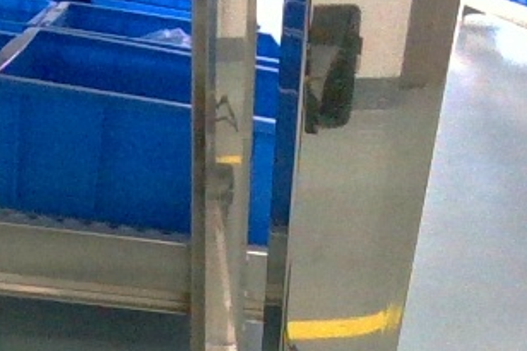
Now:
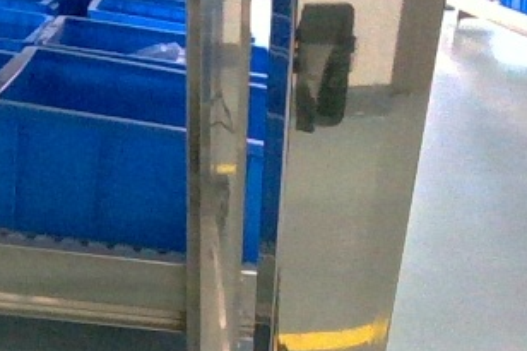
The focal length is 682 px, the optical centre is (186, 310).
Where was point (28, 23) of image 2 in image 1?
[31, 7]
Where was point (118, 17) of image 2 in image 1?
[122, 4]
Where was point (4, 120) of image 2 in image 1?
[5, 96]
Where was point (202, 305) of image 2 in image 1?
[208, 285]
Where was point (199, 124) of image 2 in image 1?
[206, 98]
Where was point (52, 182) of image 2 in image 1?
[55, 161]
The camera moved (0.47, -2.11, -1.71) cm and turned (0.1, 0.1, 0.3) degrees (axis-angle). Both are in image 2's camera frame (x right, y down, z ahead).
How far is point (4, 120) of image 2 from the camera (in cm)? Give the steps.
Match in image 1: (5, 96)
Lens distortion: small
Corrected for the turn = (5, 96) rotated by (-0.1, -0.1, -0.3) degrees = (3, 98)
Shift in y = 98 - 120 = -22 px
Pixels from centre = 98 - 310 = -212 px
Depth = (focal length · move down - pixels from centre · move ahead) / shift = (682 · (-2.11) - (-212) · (-1.71)) / (-22) = (-1439.02 - 362.52) / (-22) = -1801.54 / (-22) = 81.9 cm
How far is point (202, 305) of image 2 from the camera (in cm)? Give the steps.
Match in image 1: (208, 285)
Lens distortion: small
Corrected for the turn = (208, 285) rotated by (-0.1, -0.1, -0.3) degrees = (207, 286)
Shift in y = 286 - 305 = -19 px
Pixels from centre = 286 - 310 = -24 px
Depth = (focal length · move down - pixels from centre · move ahead) / shift = (682 · (-2.11) - (-24) · (-1.71)) / (-19) = (-1439.02 - 41.04) / (-19) = -1480.06 / (-19) = 77.9 cm
